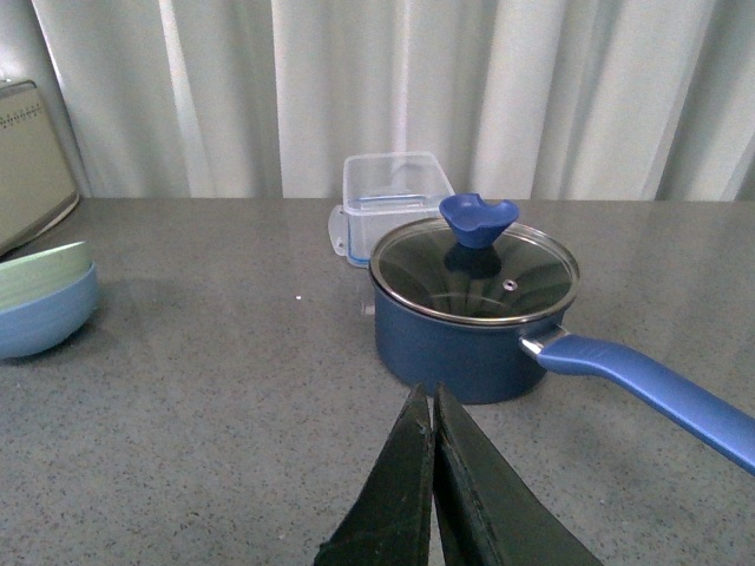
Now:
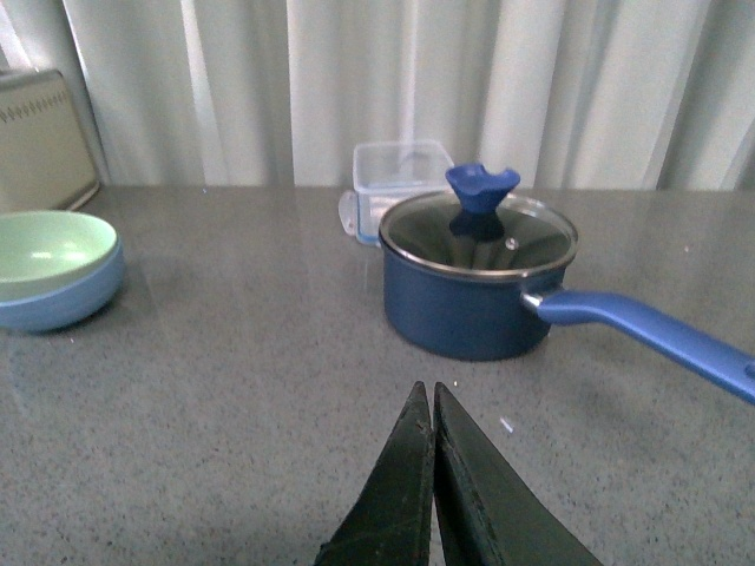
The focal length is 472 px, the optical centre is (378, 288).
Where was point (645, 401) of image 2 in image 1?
[650, 450]
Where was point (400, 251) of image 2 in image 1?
[391, 292]
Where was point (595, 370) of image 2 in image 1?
[596, 413]
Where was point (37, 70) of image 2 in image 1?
[8, 80]
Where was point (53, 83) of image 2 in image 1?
[26, 94]
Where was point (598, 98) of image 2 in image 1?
[598, 106]
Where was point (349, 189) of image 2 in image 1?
[340, 203]
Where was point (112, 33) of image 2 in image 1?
[88, 40]
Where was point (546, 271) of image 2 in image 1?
[546, 316]
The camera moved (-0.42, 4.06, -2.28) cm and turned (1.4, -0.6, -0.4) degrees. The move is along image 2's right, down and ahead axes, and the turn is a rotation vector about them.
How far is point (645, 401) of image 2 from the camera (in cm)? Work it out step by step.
Same point in image 1: (650, 450)
Lens distortion: small
With the camera's turn undone = (650, 450) rotated by (-1.4, 0.6, 0.4) degrees = (658, 466)
Shift in y = 466 − 401 = 65 px
Pixels from centre = 466 − 288 = 178 px
Depth = (focal length × move down − pixels from centre × move ahead) / shift = (472 × 4.06 − 178 × (-2.28)) / 65 = (1916.32 − (-405.84)) / 65 = 2322.16 / 65 = 35.7 cm
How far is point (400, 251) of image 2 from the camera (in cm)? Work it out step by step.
Same point in image 1: (391, 292)
Lens distortion: small
With the camera's turn undone = (391, 292) rotated by (-1.4, 0.6, 0.4) degrees = (396, 304)
Shift in y = 304 − 251 = 53 px
Pixels from centre = 304 − 288 = 16 px
Depth = (focal length × move down − pixels from centre × move ahead) / shift = (472 × 4.06 − 16 × (-2.28)) / 53 = (1916.32 − (-36.48)) / 53 = 1952.8 / 53 = 36.8 cm
